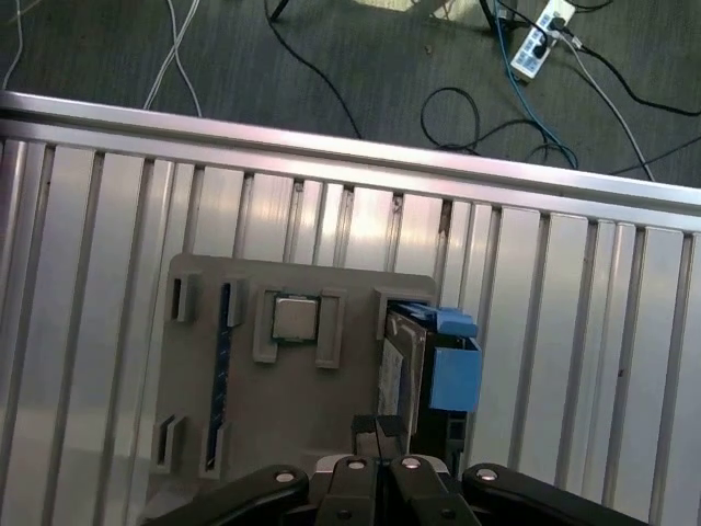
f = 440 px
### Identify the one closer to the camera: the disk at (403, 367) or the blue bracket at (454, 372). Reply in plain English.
That would be the blue bracket.

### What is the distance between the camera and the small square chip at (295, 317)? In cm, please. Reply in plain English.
Looks like 32.6 cm.

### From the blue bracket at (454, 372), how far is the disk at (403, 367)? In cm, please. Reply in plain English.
roughly 4.4 cm

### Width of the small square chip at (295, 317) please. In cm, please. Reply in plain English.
I'd say 3.1 cm.

